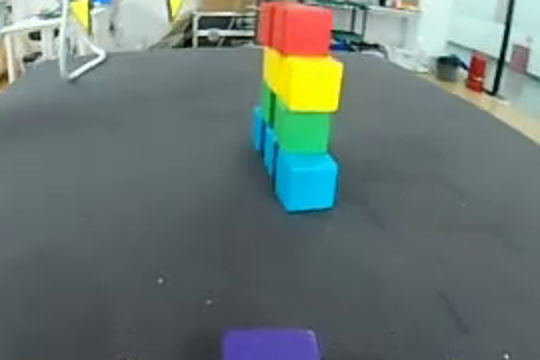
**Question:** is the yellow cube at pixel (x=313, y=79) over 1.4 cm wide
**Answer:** yes

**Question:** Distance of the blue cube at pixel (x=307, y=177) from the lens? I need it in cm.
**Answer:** 25.0 cm

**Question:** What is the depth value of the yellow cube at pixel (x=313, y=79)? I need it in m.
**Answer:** 0.232 m

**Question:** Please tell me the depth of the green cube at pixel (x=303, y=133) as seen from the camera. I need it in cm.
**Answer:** 25.3 cm

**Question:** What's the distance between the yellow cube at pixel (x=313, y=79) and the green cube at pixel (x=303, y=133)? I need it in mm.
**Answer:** 35 mm

